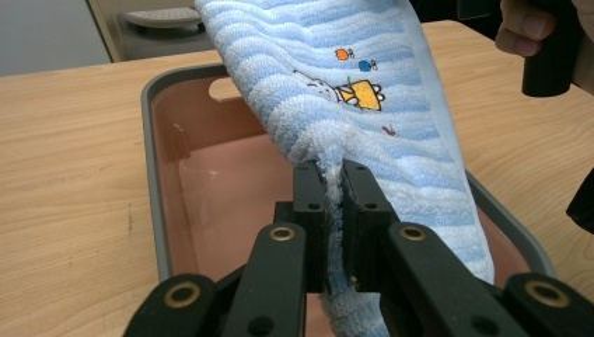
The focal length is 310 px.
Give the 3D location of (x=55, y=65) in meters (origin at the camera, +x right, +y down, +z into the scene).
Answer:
(-0.917, -0.391, 1.143)

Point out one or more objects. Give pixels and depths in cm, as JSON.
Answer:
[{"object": "grey rims", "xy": [154, 204], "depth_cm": 16.7}]

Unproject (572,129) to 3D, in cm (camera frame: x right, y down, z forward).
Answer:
(36.1, -5.1, 39.6)

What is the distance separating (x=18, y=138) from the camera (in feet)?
1.030

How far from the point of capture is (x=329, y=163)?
4.25 inches

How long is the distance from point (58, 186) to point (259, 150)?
0.189 m

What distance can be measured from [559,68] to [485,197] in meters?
0.089

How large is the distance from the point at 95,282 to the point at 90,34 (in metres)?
1.261

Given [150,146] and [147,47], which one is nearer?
[150,146]

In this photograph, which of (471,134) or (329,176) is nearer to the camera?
(329,176)

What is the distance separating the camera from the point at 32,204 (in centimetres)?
26.2

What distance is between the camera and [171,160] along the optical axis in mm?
265

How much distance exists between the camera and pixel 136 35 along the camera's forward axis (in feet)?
5.429

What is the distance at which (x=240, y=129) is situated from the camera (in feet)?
1.062

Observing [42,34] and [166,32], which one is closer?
[42,34]

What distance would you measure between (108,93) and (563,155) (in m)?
0.559

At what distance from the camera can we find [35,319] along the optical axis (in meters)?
0.203

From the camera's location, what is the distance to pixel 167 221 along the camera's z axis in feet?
0.558
